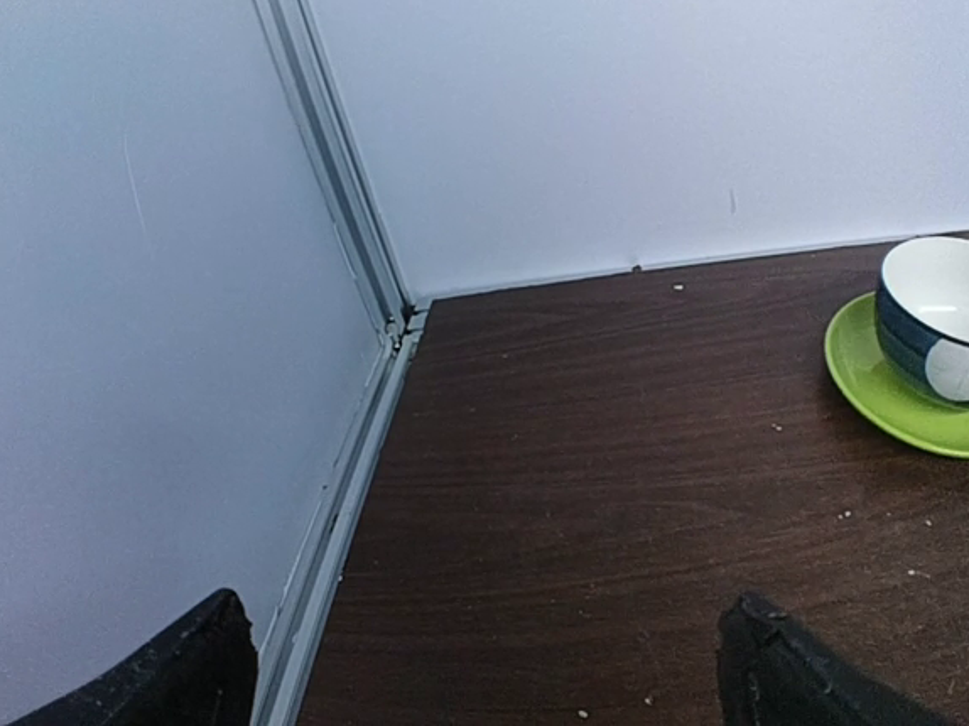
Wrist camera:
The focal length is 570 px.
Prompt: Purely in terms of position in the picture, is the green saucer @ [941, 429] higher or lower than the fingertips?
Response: higher

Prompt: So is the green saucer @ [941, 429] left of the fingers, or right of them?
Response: right

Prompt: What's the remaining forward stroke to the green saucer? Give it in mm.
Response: 128

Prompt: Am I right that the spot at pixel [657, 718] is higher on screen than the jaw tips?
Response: no

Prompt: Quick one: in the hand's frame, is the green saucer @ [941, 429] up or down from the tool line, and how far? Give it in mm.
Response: down: 52

